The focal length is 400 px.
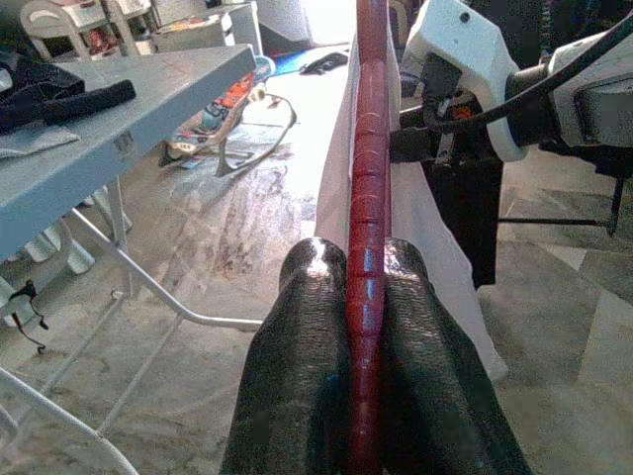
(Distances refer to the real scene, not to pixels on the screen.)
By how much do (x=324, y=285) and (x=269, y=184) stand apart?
1.656 metres

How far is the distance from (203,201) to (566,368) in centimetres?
136.4

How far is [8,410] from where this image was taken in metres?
1.036

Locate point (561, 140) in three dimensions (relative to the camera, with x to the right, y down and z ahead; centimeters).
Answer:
(15.2, -5.9, 25.3)

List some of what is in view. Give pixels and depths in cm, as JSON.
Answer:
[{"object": "red bar", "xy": [365, 246], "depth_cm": 7.3}]

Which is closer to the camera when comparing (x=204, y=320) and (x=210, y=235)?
(x=204, y=320)

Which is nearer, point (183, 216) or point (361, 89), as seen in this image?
point (361, 89)

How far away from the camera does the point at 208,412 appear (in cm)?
94.9

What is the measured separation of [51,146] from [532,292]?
3.709 feet

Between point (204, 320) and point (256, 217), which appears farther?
point (256, 217)

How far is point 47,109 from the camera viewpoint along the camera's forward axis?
1.765ft

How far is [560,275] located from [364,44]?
1.217 metres

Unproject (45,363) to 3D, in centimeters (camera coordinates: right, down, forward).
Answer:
(-77.5, 36.6, 112.3)

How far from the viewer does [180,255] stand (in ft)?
4.618

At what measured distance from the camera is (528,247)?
4.030 ft

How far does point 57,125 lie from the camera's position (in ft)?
1.834

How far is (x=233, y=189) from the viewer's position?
1.701 meters

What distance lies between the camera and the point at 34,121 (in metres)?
0.533
